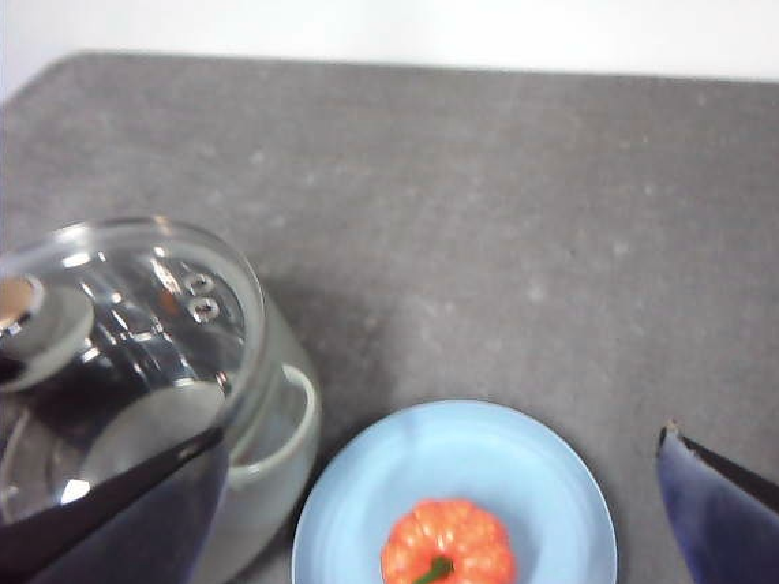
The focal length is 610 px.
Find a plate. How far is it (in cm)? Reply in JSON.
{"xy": [543, 505], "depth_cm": 40.8}
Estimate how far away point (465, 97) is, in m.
0.709
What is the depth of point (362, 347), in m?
0.509
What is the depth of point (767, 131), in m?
0.609
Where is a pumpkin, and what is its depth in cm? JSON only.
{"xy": [448, 553], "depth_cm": 34.6}
